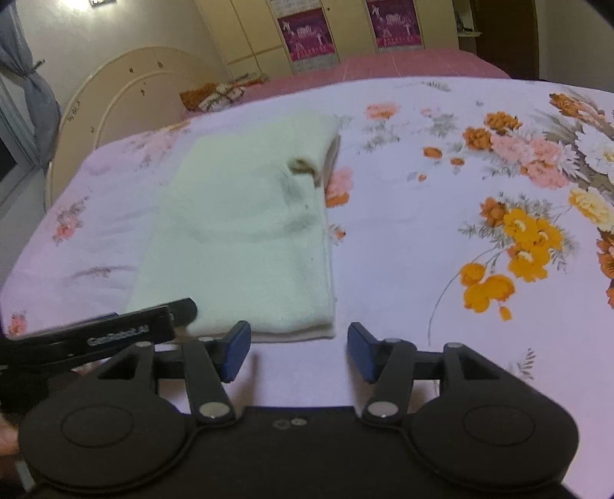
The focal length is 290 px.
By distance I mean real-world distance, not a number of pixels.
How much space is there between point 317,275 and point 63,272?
0.419 metres

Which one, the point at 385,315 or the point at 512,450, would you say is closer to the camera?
the point at 512,450

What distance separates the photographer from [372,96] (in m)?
0.388

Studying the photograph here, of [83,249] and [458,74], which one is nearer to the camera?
[83,249]

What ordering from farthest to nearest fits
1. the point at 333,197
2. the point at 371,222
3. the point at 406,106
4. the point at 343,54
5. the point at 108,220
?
the point at 343,54, the point at 108,220, the point at 406,106, the point at 333,197, the point at 371,222

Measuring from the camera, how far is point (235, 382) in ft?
0.555

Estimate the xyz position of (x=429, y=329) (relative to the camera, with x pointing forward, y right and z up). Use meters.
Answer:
(0.153, 0.075, -0.040)

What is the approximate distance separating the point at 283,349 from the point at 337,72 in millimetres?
1725

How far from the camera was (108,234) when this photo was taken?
0.356 meters

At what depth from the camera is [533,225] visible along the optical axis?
0.551 feet

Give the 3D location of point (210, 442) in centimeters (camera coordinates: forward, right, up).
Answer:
(4.6, -1.8, -3.6)

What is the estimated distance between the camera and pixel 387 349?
9.6 centimetres

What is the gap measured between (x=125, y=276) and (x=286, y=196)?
0.203 meters

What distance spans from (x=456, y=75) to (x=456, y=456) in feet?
5.024

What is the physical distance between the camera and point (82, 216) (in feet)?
1.400

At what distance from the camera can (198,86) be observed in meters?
1.684

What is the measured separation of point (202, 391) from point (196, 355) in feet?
0.073

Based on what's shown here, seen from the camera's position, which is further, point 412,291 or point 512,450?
point 412,291

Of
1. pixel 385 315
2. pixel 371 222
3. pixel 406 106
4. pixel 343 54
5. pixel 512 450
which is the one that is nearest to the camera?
pixel 512 450

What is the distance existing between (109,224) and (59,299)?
14.3cm

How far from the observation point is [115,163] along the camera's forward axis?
1.675 feet

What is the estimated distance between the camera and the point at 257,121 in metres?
0.436

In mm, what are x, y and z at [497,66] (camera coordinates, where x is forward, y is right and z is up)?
(1876, 1996, 1995)
